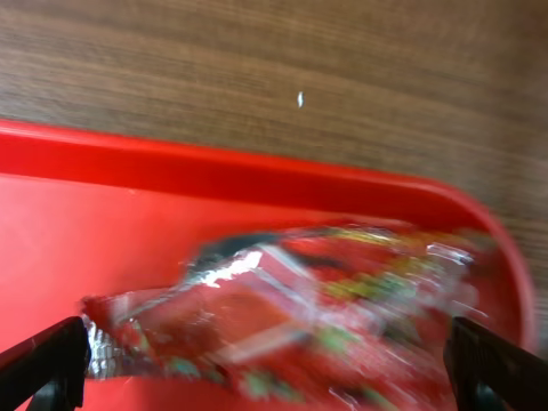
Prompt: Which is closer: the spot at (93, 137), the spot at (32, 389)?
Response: spot at (32, 389)

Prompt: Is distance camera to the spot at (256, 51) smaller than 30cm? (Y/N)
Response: Y

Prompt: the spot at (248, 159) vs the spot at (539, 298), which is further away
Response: spot at (539, 298)

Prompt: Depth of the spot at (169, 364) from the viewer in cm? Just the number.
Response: 11.5

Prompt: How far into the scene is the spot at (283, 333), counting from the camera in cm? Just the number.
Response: 12.0

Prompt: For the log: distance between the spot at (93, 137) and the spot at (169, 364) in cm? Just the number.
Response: 7.4

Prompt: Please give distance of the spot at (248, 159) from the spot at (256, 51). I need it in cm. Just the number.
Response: 4.8

